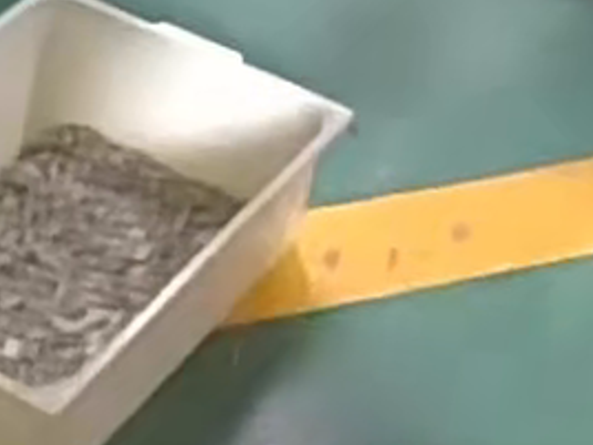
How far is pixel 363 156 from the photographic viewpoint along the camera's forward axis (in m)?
1.301

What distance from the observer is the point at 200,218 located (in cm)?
122.3

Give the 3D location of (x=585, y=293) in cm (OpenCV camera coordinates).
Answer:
(21.1, 5.2, 119.9)

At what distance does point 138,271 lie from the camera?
3.950 feet

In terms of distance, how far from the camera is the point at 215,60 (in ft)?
4.028

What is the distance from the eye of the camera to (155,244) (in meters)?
1.221

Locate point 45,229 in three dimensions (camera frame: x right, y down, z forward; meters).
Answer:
(-0.190, 0.005, 1.219)

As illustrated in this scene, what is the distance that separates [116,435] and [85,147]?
0.932 feet

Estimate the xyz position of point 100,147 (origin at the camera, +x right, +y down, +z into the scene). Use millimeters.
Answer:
(-156, -60, 1285)

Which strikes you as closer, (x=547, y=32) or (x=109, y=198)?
(x=109, y=198)

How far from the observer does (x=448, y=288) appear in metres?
1.191

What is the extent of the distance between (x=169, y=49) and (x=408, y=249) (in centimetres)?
23.7

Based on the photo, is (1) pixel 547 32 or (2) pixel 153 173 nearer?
(2) pixel 153 173

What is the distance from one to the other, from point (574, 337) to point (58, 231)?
39.1 centimetres

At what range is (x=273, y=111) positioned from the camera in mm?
1221

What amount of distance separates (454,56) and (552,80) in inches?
3.40

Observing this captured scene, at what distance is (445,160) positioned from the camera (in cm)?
130.9

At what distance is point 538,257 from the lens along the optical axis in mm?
1226

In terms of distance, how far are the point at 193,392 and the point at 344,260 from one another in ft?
0.540

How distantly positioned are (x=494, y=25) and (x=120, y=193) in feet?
1.324
